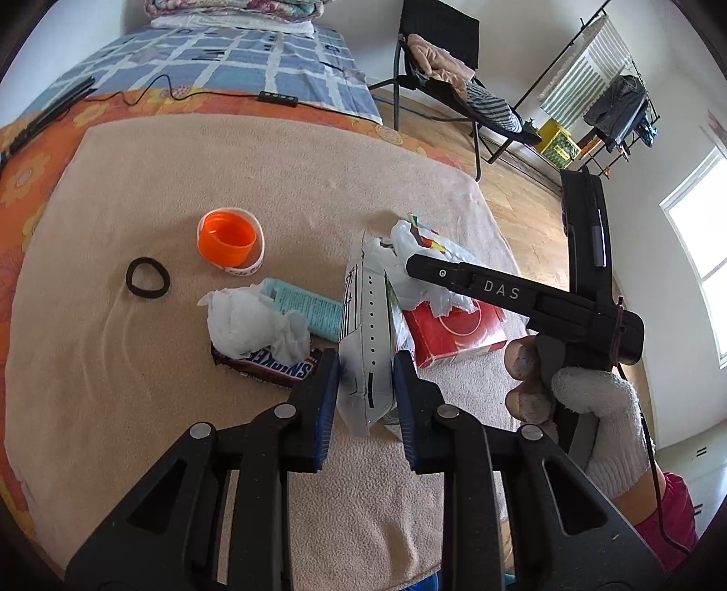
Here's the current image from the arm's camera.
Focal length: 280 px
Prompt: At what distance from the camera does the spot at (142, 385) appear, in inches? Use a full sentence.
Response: In camera coordinates, the spot at (142, 385) has a depth of 5.5 in.

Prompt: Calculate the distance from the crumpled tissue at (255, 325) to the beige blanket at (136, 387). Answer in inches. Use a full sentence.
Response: The actual distance between the crumpled tissue at (255, 325) and the beige blanket at (136, 387) is close to 4.1 in.

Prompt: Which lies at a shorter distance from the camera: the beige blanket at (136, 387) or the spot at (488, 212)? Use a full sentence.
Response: Checking the beige blanket at (136, 387) against the spot at (488, 212), the one with less depth is the beige blanket at (136, 387).

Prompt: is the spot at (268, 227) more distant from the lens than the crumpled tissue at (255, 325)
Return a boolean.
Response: True

